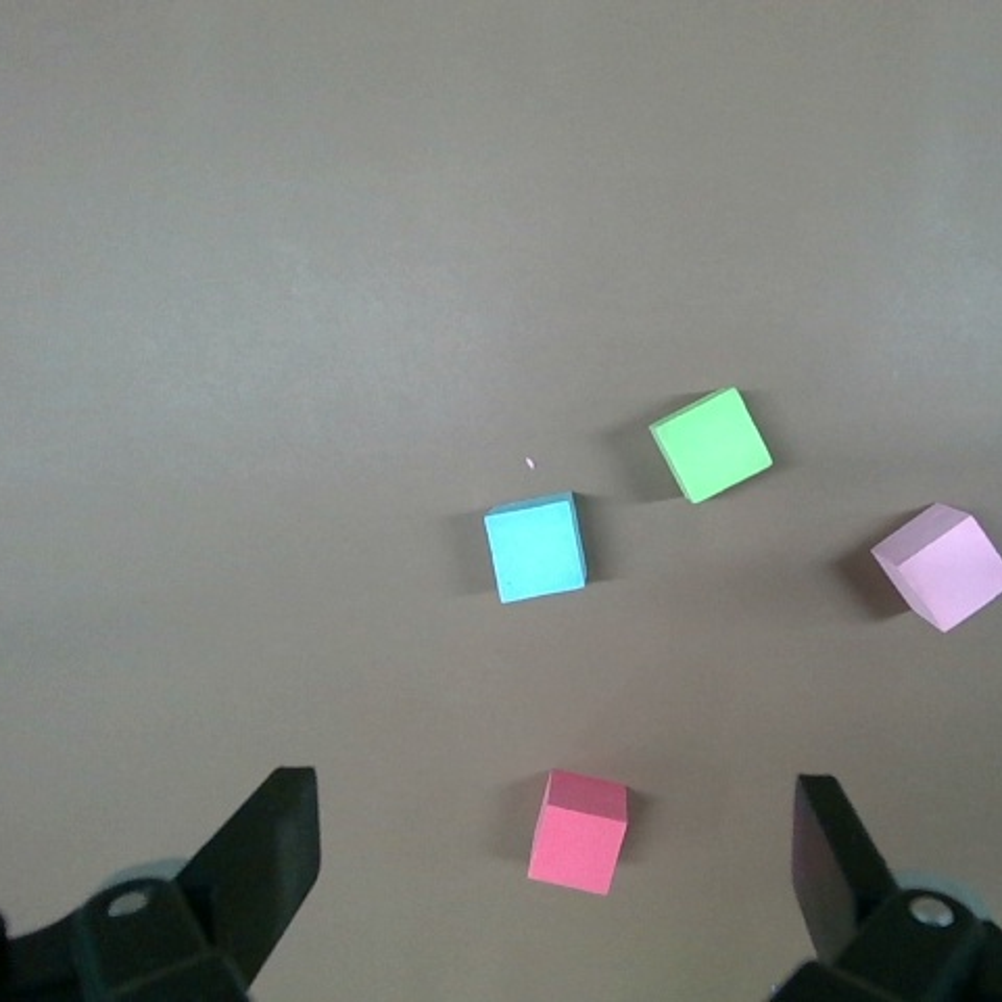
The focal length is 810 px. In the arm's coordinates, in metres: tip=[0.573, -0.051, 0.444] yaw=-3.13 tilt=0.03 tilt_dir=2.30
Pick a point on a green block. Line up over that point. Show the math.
Green block: at (710, 443)
Where the gripper would land: (583, 528)
Error right in the image ≈ 0.088 m
Error up in the image ≈ 0.063 m
Image right, in the arm's axes = (cos(yaw), sin(yaw)) = (cos(-3.13), sin(-3.13)) = (-1.000, -0.012)
Image up, in the arm's axes = (-sin(yaw), cos(yaw)) = (0.012, -1.000)
Move = error right · image right + error up · image up = 0.088 · (-1.000, -0.012) + 0.063 · (0.012, -1.000) = (-0.087, -0.064) m
Goal = tip + move = (0.573, -0.051) + (-0.087, -0.064) = (0.486, -0.115) m
Distance to move = √((-0.087)² + (-0.064)²) = 0.108 m
Lined up to begin with (within 0.02 m)? 0.108 ≥ 0.02, so no
